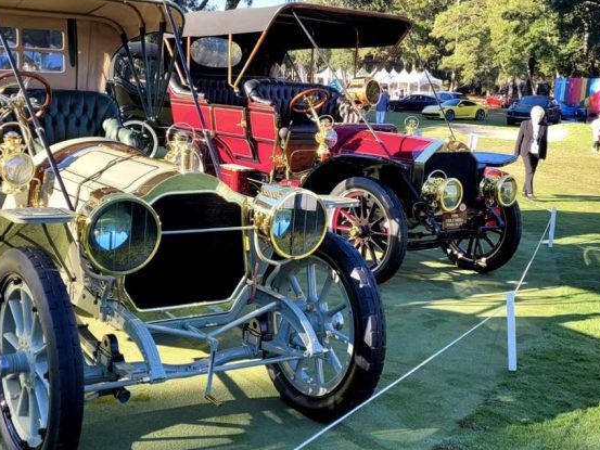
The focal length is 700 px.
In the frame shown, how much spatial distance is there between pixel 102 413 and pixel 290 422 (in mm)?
911

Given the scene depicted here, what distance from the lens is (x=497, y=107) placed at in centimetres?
4503

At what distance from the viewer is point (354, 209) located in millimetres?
6086

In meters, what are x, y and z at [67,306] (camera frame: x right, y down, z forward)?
(-0.86, 0.30, 2.61)

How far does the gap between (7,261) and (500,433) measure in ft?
7.90

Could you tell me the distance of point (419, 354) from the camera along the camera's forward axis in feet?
14.6

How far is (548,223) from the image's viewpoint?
8872 millimetres

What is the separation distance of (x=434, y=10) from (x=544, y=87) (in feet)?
39.4

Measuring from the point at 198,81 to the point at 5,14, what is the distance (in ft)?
13.5

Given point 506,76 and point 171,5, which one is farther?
point 506,76

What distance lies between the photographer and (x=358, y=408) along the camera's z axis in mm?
3356

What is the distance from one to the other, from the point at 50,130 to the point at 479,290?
373 centimetres

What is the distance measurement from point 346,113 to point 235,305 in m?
4.99

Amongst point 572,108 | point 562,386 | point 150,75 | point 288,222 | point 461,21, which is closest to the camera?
point 288,222

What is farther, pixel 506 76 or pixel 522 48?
pixel 506 76

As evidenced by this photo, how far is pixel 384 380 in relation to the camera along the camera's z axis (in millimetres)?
4016

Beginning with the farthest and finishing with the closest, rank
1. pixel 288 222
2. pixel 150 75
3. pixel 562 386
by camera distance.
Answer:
pixel 150 75 → pixel 562 386 → pixel 288 222

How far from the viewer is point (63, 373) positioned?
99.2 inches

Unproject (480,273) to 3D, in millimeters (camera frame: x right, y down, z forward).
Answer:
(1683, 449, 6574)

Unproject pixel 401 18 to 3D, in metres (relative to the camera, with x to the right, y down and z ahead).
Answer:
(1.11, -2.24, 7.44)

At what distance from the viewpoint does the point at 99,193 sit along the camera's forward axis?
3029 millimetres

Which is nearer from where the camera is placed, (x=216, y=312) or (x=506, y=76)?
(x=216, y=312)

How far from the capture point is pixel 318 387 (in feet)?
11.4
